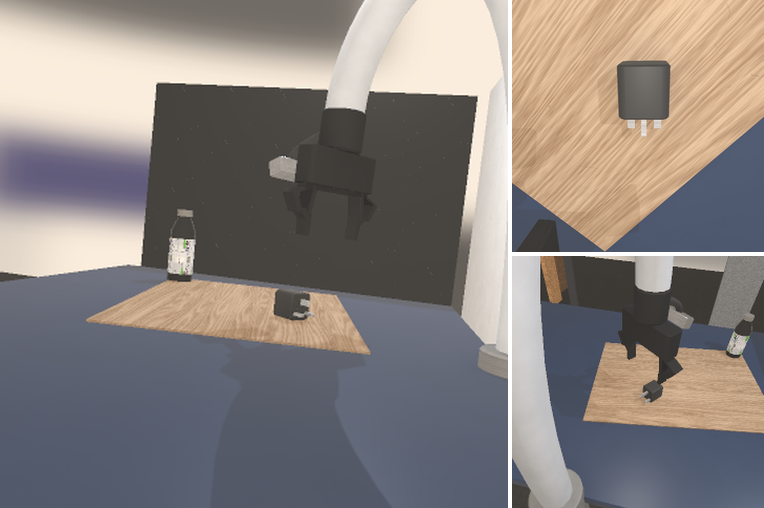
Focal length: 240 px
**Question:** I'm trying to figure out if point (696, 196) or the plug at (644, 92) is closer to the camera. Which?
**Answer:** plug at (644, 92)

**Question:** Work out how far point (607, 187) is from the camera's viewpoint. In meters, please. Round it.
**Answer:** 0.24

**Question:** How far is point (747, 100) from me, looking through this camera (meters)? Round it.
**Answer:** 0.21

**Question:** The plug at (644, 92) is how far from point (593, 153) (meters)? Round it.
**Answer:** 0.09

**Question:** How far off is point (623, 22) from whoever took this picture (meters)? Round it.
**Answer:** 0.19

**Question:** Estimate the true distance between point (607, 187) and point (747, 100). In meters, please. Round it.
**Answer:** 0.15

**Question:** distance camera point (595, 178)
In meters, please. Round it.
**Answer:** 0.24

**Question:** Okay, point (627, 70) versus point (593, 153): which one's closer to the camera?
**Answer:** point (627, 70)

